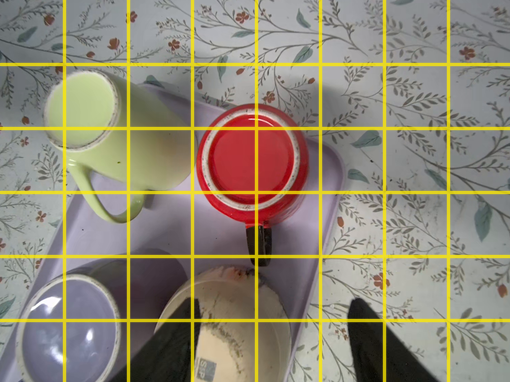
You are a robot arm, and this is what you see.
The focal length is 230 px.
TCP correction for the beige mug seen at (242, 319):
left: 1.9 cm, down: 5.4 cm
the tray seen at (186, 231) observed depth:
24.3 cm
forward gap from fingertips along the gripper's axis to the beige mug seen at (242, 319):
3.2 cm
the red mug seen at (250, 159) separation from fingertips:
9.4 cm
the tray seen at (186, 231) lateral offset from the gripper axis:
left: 9.1 cm
